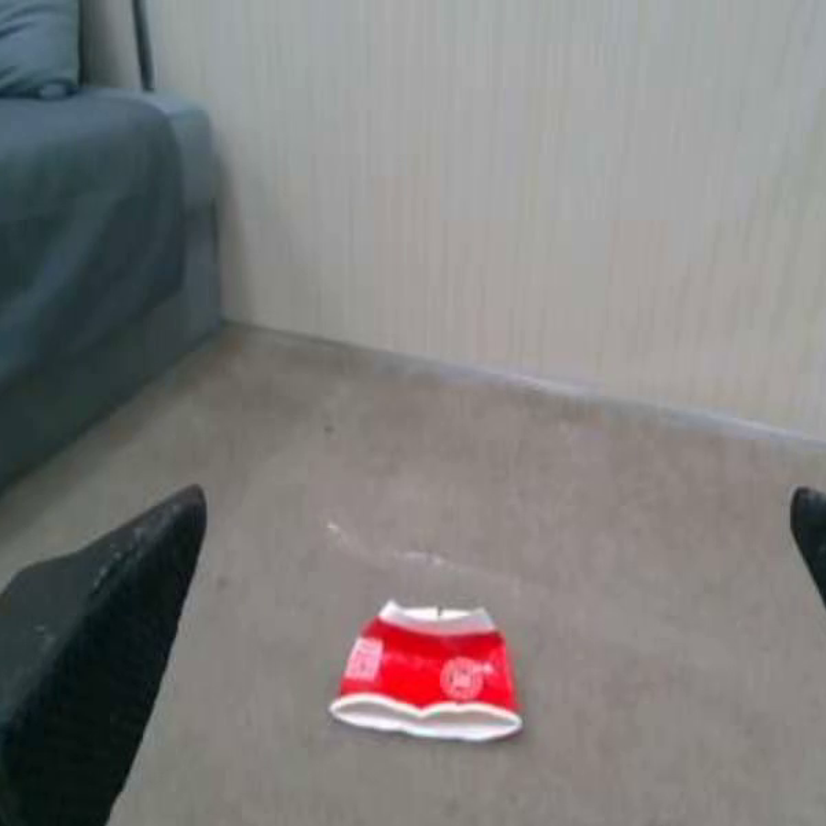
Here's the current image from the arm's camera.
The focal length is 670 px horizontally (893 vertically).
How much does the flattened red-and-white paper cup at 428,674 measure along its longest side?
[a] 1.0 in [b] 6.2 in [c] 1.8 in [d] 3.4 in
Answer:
[b] 6.2 in
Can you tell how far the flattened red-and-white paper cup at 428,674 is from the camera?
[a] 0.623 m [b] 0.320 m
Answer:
[a] 0.623 m
